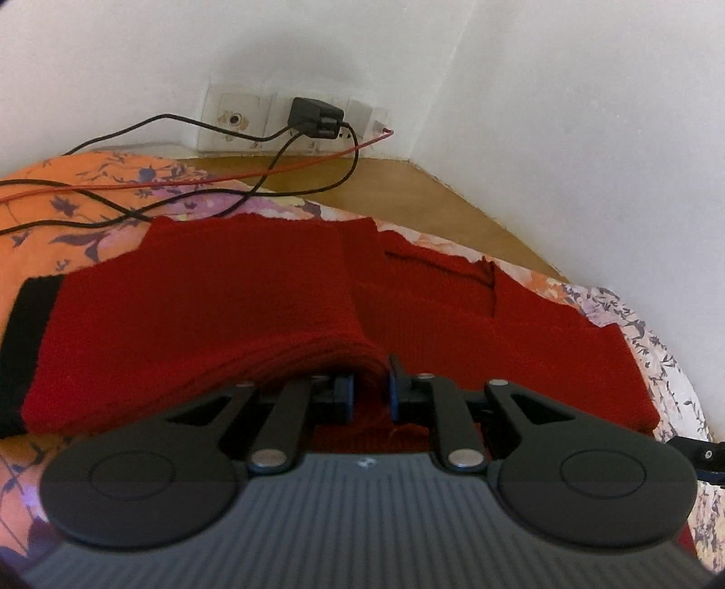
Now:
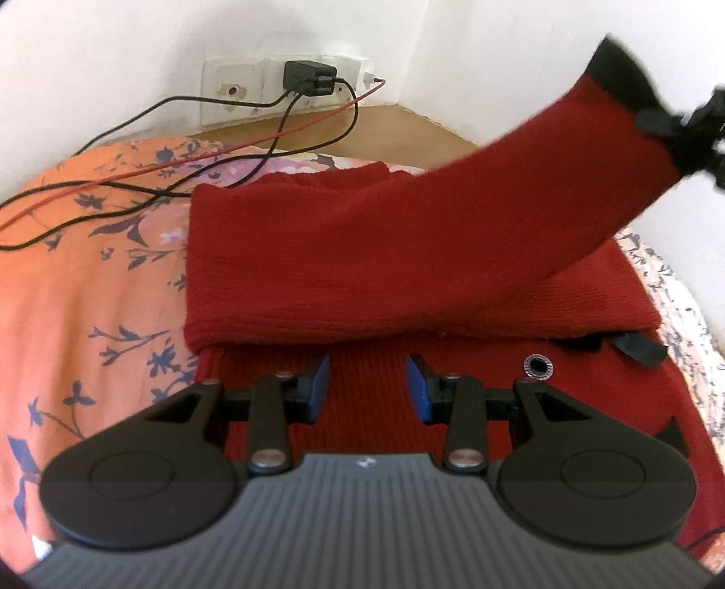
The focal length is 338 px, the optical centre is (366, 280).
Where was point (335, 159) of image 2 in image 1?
[323, 208]
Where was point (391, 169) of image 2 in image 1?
[380, 227]
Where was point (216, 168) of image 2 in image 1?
[194, 198]
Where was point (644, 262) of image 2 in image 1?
[647, 351]
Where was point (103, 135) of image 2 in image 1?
[96, 141]
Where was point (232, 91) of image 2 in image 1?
[233, 120]
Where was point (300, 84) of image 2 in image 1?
[303, 123]
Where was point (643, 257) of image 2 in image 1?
[646, 346]
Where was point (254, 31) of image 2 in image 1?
[266, 60]
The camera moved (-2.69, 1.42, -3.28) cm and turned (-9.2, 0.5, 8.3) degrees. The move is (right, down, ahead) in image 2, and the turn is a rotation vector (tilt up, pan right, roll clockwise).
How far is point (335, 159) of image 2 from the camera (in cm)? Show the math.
Match in image 1: (323, 208)
Lens distortion: small
Without the rotation = (323, 208) rotated by (9.2, -0.5, -8.3) degrees = (303, 156)
Disparity in x = 303 - 335 = -32 px
Pixels from centre = 303 - 366 = -63 px
Depth = (focal length × move right - pixels from centre × move ahead) / disparity = (338 × (-2.69) - (-63) × (-3.28)) / (-32) = (-909.22 - 206.64) / (-32) = -1115.86 / (-32) = 34.9 cm
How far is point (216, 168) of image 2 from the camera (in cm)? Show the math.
Match in image 1: (194, 198)
Lens distortion: too large to triangulate
Estimated depth ≈ 29.4 cm
